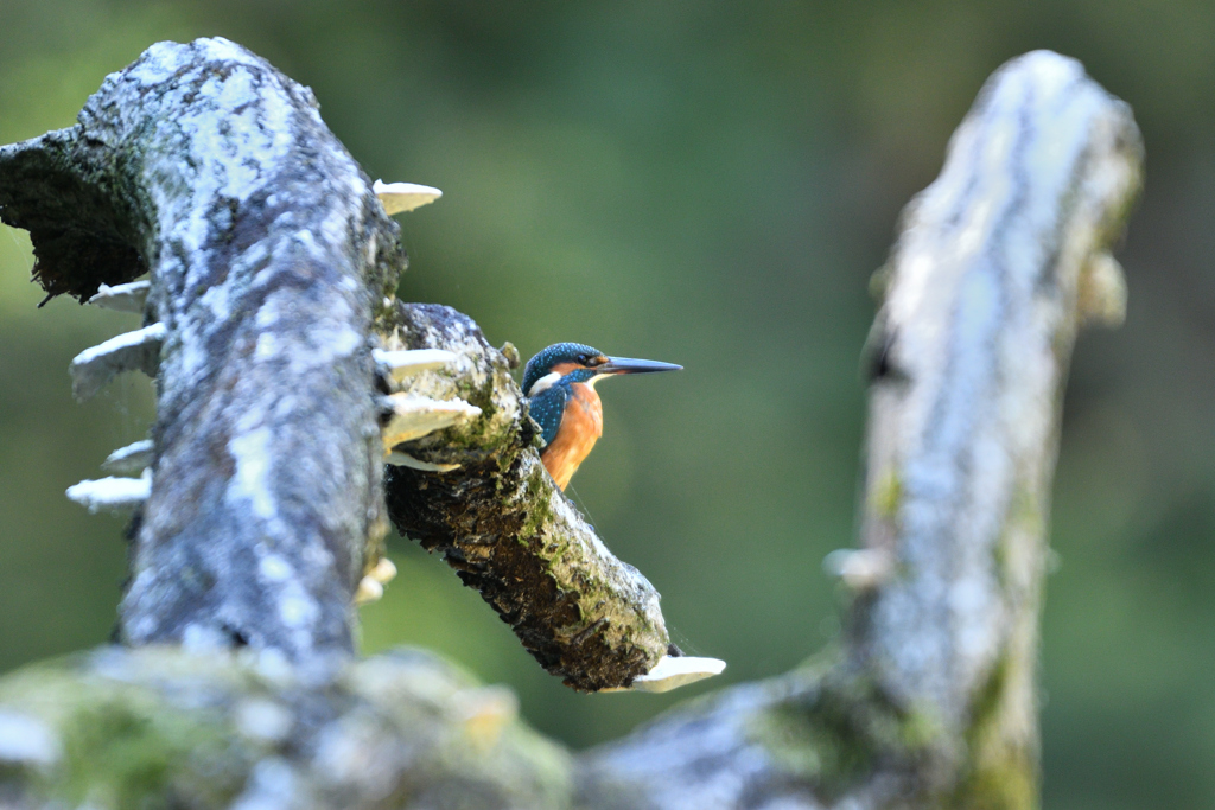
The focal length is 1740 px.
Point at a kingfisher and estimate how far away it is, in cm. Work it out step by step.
Pixel: (573, 401)
Edges: (545, 467), (597, 349)
Apparent span = √((597 − 545)² + (467 − 349)²) = 129 px
Physical span ≈ 5.9 cm
Depth = focal length × physical span ÷ apparent span = 1740 × 5.9 ÷ 129 = 79.6 cm
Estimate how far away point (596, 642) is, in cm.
56.0
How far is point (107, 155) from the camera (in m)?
0.490
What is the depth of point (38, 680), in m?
0.374
